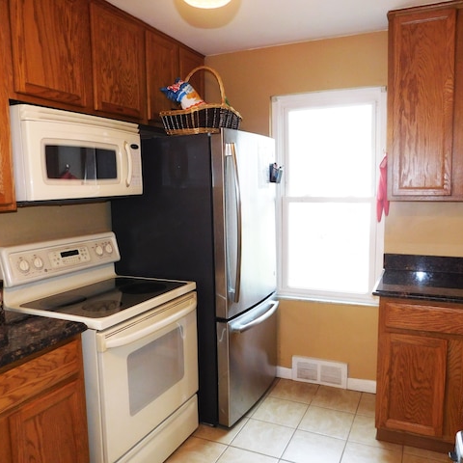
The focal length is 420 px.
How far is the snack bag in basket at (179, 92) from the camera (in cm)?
247.5
